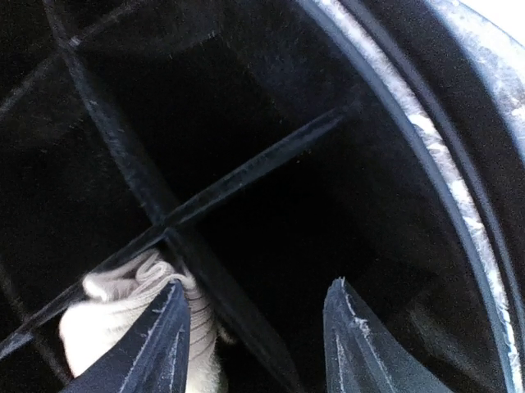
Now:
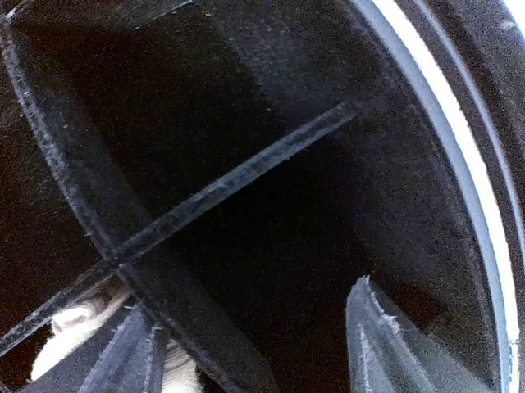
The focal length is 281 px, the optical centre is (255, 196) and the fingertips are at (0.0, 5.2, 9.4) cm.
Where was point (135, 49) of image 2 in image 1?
[170, 75]
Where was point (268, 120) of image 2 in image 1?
[280, 128]
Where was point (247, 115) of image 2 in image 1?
[263, 126]
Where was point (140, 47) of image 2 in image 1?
[174, 73]
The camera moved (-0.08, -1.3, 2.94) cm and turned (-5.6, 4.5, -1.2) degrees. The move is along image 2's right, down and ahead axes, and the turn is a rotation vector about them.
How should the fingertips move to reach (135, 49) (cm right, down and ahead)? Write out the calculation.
Same point in image 1: (170, 75)
Lens distortion: too large to triangulate
Depth ≈ 12.9 cm
Right of the camera ≈ -6.5 cm
Down from the camera ≈ -8.0 cm
From the fingertips = (right, down, depth) - fingertips = (-6.5, -8.0, 12.9) - (0.0, 5.2, 9.4) = (-6.5, -13.2, 3.5) cm
Between the fingers? no
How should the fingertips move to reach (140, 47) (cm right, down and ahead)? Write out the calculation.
Same point in image 1: (174, 73)
Lens distortion: too large to triangulate
Depth ≈ 12.9 cm
Right of the camera ≈ -6.2 cm
Down from the camera ≈ -8.1 cm
From the fingertips = (right, down, depth) - fingertips = (-6.2, -8.1, 12.9) - (0.0, 5.2, 9.4) = (-6.2, -13.3, 3.5) cm
Between the fingers? no
